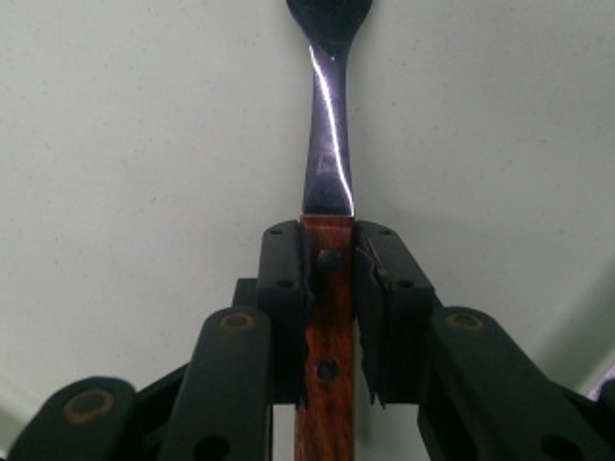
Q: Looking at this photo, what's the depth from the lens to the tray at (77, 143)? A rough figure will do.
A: ~13 cm.
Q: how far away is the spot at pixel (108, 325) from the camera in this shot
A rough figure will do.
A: ~14 cm.
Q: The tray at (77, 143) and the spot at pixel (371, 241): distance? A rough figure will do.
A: ~10 cm.
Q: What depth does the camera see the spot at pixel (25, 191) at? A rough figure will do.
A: ~14 cm.
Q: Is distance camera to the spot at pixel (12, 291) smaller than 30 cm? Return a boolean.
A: True
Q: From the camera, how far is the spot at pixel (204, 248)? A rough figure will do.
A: ~13 cm.
